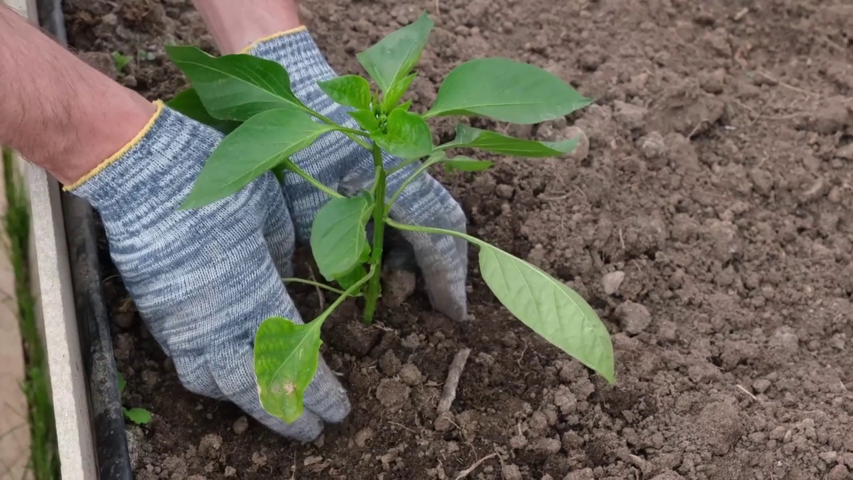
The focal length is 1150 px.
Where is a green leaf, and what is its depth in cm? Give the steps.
Pixel: (506, 93)
Endpoints: (439, 89), (591, 101)
Size in the image = √((591 - 439)² + (101 - 89)²) = 152 px
Physical size ≈ 8.1 cm
Depth = focal length · physical size / size in the image = 1150 · 8.1 / 152 = 61.3 cm
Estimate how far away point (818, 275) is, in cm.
80.3
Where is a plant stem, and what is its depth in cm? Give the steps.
Pixel: (378, 237)
Endpoints: (369, 322), (380, 148)
Size in the image = √((380 - 369)² + (322 - 148)²) = 174 px
Physical size ≈ 10.1 cm
Depth = focal length · physical size / size in the image = 1150 · 10.1 / 174 = 66.8 cm
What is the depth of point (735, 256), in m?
0.809
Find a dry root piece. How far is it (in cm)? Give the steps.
Pixel: (453, 380)
Endpoints: (440, 414), (464, 349)
Size in the image = √((464 - 440)² + (414 - 349)²) = 69 px
Physical size ≈ 4.4 cm
Depth = focal length · physical size / size in the image = 1150 · 4.4 / 69 = 73.3 cm
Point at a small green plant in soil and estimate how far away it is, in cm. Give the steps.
Pixel: (344, 219)
Endpoints: (177, 97), (608, 333)
Size in the image = √((608 - 177)² + (333 - 97)²) = 491 px
Physical size ≈ 26.2 cm
Depth = focal length · physical size / size in the image = 1150 · 26.2 / 491 = 61.4 cm
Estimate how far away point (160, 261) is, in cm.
66.9
